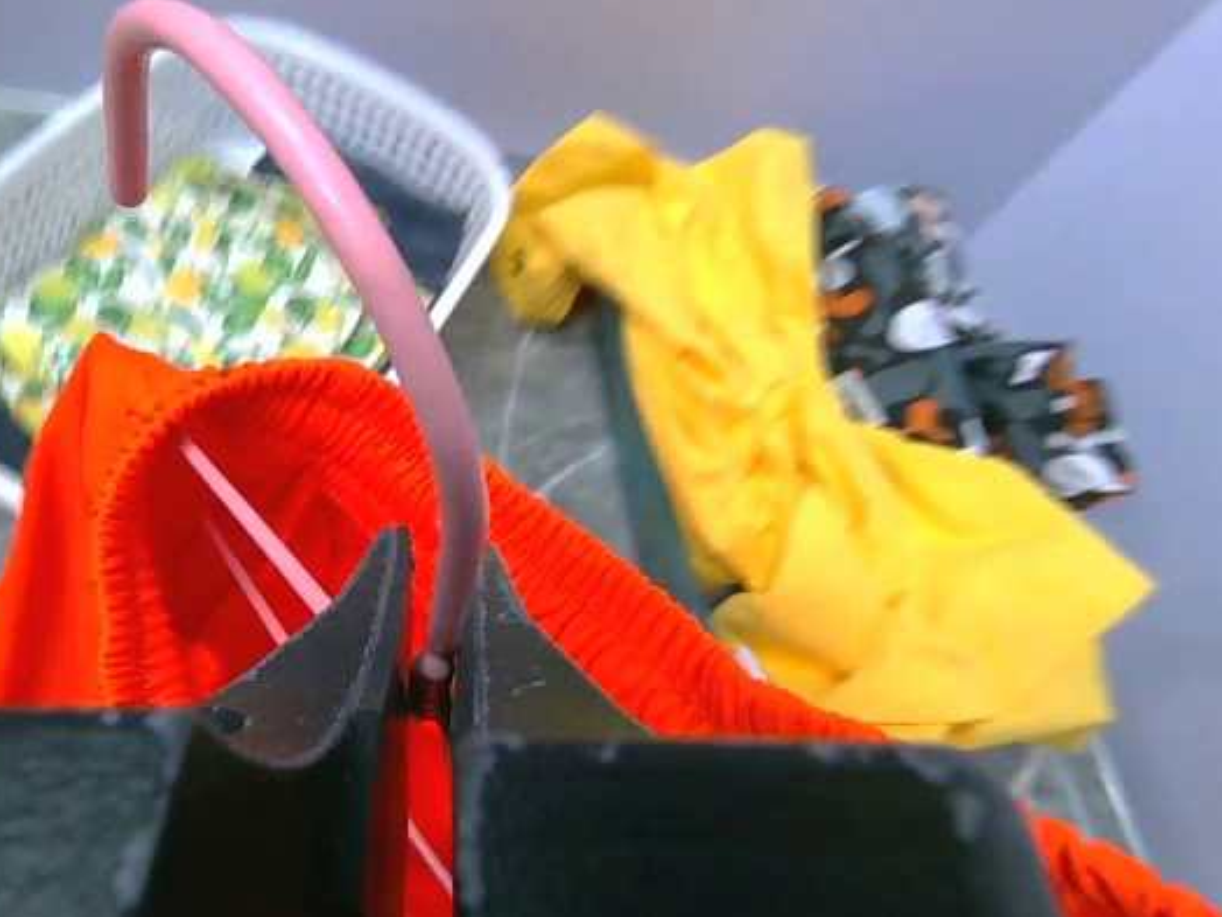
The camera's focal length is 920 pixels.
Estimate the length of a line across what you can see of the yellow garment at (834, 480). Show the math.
Physical size ≈ 43.5 cm
Opposite edges: (565, 136), (1036, 739)
Apparent size = sqrt((1036 - 565)^2 + (739 - 136)^2) = 765 px
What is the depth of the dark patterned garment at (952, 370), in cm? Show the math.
Physical size ≈ 22.8 cm
Opposite edges: (821, 216), (1061, 498)
Apparent size = sqrt((1061 - 821)^2 + (498 - 216)^2) = 370 px
Distance = focal length * physical size / apparent size = 920 * 22.8 / 370 = 56.7 cm
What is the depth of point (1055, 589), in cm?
47.0
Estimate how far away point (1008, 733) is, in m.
0.43
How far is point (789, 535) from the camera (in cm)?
45.9
